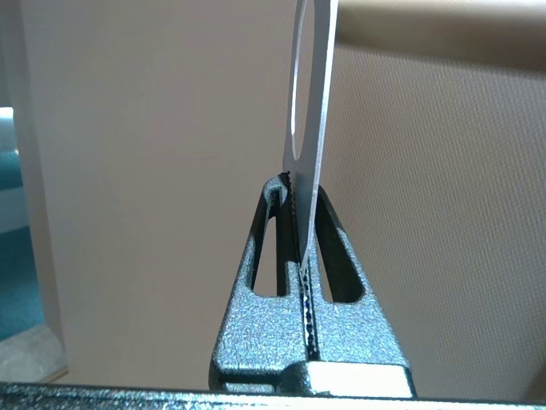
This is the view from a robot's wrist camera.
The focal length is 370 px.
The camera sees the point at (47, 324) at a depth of 118.8 centimetres.
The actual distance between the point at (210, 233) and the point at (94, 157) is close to 25.9 centimetres.
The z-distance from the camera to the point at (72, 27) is 43.3 centimetres.
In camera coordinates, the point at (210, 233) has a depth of 30.0 centimetres.
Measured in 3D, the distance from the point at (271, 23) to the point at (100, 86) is 27.7 centimetres.
